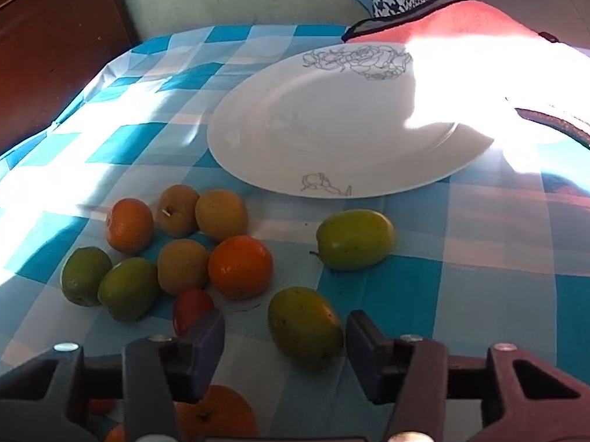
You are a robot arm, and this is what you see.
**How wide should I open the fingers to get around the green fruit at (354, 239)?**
Around 3.5 centimeters.

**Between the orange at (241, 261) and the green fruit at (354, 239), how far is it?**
Around 5.2 centimeters.

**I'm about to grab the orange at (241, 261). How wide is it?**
Around 3.0 centimeters.

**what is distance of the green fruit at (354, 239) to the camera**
Around 19.2 centimeters.

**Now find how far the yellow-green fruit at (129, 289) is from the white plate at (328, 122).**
Around 17.5 centimeters.

